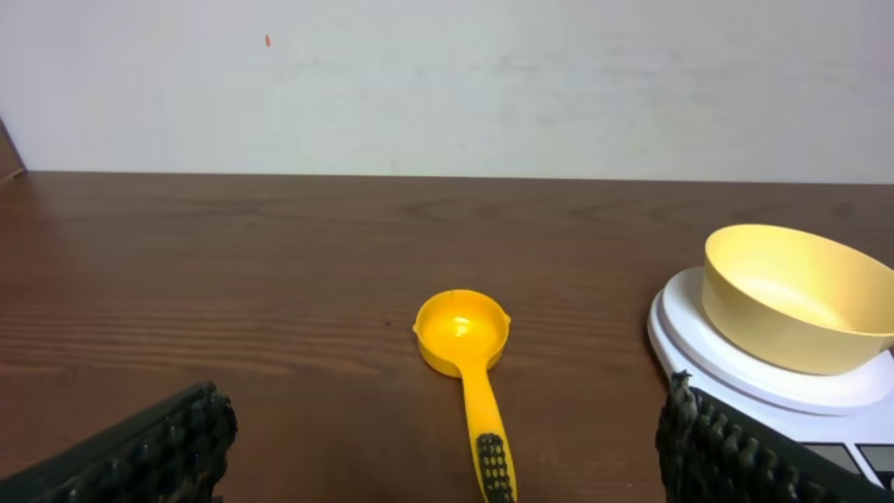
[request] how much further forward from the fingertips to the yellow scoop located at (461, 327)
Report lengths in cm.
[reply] about 22 cm
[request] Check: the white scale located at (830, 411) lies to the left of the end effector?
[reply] no
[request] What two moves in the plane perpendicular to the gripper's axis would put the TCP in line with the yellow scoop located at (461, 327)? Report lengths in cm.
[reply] right 1 cm, down 13 cm
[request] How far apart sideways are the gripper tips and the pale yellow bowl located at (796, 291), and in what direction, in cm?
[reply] right 25 cm
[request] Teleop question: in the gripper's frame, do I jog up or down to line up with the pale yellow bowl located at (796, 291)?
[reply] down
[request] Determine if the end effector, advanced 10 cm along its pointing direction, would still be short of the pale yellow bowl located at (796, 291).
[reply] yes
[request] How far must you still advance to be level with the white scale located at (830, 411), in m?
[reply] about 0.12 m
